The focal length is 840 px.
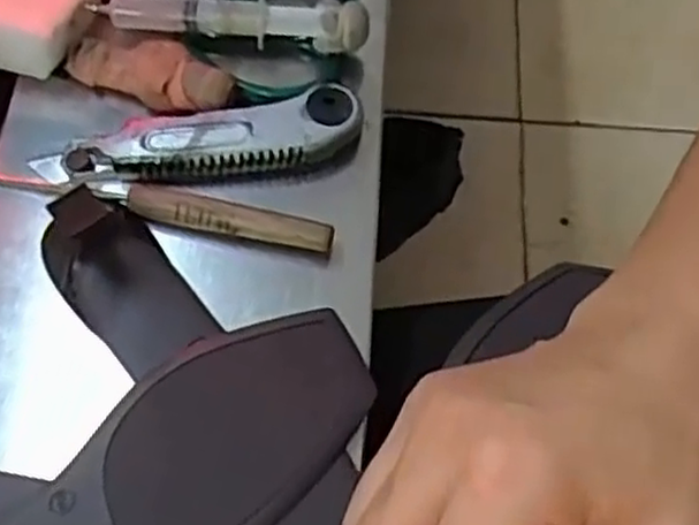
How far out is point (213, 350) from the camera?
38.4cm

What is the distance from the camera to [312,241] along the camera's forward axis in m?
0.406

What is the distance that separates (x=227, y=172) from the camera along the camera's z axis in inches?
16.79

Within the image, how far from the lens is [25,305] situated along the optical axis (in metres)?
0.402

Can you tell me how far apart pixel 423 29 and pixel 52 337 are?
105.3cm

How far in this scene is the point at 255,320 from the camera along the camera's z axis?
1.293 ft

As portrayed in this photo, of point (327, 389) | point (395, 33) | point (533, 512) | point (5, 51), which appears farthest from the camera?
point (395, 33)

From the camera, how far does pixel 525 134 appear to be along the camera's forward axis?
1.449 meters

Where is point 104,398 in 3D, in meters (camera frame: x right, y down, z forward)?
(-0.108, 0.060, 0.379)

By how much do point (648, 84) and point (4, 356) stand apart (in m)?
1.339

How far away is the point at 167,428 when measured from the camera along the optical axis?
367 millimetres

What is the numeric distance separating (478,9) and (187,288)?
1.113m

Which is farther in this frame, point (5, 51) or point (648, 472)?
point (5, 51)

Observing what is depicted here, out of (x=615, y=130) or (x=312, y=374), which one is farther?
(x=615, y=130)

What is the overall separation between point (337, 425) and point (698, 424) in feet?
0.624

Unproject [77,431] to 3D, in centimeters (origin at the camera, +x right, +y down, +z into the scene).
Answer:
(-11.8, 7.3, 37.4)

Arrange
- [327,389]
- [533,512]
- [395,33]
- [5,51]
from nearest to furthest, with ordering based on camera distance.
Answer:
1. [533,512]
2. [327,389]
3. [5,51]
4. [395,33]

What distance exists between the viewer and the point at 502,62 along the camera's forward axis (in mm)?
1463

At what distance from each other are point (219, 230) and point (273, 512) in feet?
0.444

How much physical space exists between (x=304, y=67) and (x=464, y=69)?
993 mm

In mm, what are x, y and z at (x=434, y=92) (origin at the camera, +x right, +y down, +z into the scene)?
(144, -288, 1414)

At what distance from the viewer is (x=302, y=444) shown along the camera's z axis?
36.9 centimetres

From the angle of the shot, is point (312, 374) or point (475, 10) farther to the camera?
point (475, 10)
